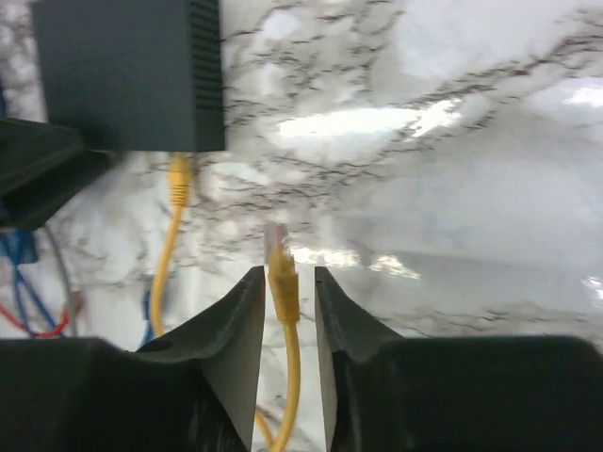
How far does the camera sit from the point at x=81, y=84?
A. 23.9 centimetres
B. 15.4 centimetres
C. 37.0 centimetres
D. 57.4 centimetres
A
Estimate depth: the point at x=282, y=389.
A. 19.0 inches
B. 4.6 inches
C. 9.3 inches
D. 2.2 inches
C
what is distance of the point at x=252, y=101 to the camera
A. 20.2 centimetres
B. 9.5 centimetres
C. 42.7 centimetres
A
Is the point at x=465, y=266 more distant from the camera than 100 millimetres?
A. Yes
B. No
A
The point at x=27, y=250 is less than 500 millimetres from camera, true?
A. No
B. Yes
B
